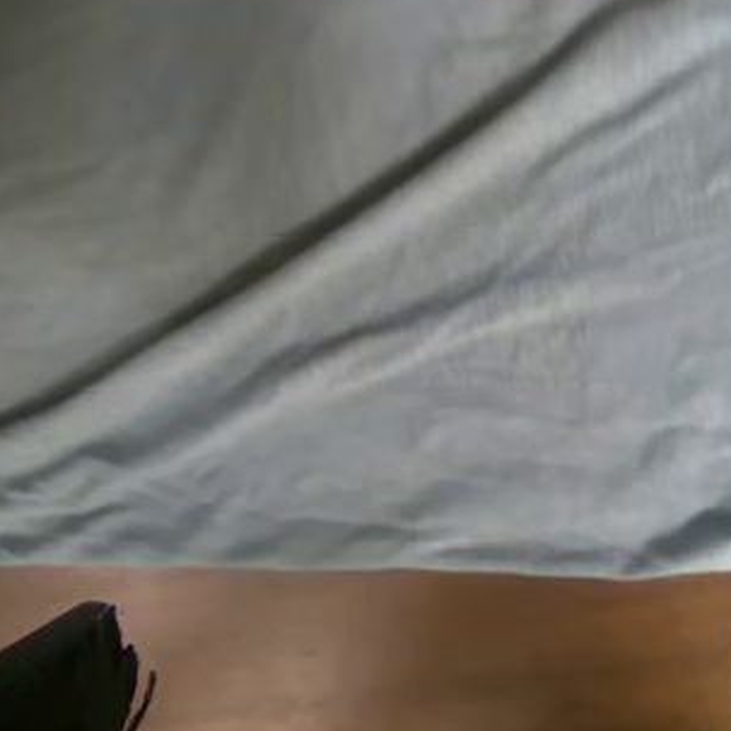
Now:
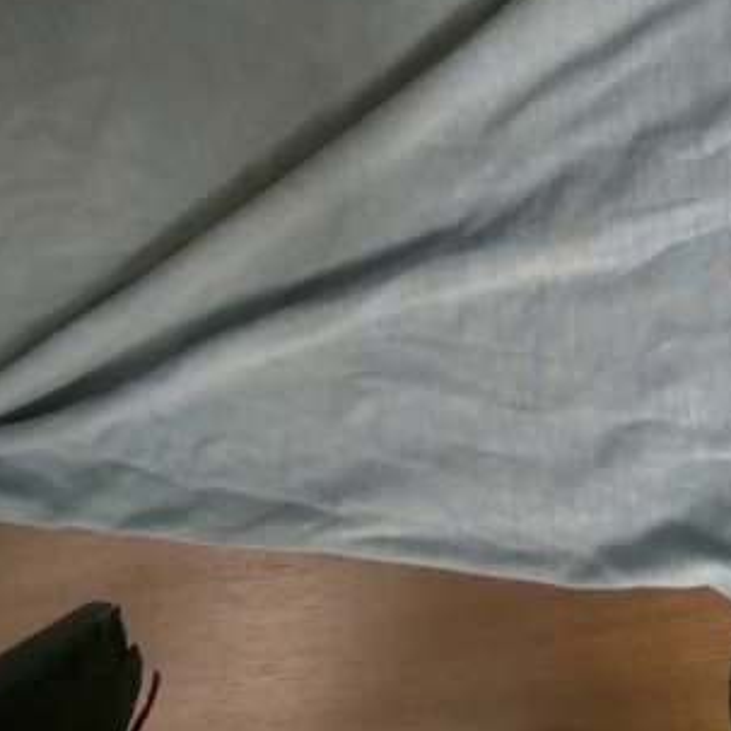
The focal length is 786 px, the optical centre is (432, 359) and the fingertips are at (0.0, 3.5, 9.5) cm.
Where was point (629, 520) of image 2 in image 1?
[671, 514]
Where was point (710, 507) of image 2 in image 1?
out of view
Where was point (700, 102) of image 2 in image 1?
[702, 155]
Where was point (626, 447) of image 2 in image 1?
[663, 450]
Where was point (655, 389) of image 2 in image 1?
[683, 398]
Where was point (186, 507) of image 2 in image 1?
[278, 537]
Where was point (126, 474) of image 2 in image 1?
[221, 512]
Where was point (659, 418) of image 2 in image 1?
[689, 423]
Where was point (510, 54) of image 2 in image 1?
[549, 115]
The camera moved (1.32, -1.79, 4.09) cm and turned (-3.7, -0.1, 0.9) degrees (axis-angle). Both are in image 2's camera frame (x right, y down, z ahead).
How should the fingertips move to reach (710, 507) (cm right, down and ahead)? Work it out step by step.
In image 1: out of view, so can't triangulate
Depth by eye ≈ 22.7 cm
Right of the camera = (x - centre x) * depth / focal length = (710 - 432) * 22.7 / 786 = 8.0 cm
Down from the camera = (y - centre y) * depth / focal length = (507 - 359) * 22.7 / 786 = 4.3 cm
Offset = (right, down, depth) - fingertips = (8.0, 4.3, 22.7) - (0.0, 3.5, 9.5) = (8.0, 0.8, 13.2) cm
Between the fingers? no
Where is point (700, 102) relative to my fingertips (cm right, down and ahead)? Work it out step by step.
In image 1: (702, 155)
Lens distortion: small
With the camera's turn undone = (702, 155) rotated by (3.7, 0.1, -0.9) degrees = (705, 95)
Shift in y = 95 - 102 = -7 px, too small to triangulate
Depth by eye ≈ 19.2 cm
Right of the camera = (x - centre x) * depth / focal length = (700 - 432) * 19.2 / 786 = 6.5 cm
Down from the camera = (y - centre y) * depth / focal length = (102 - 359) * 19.2 / 786 = -6.3 cm
Offset = (right, down, depth) - fingertips = (6.5, -6.3, 19.2) - (0.0, 3.5, 9.5) = (6.5, -9.8, 9.7) cm
Between the fingers? no
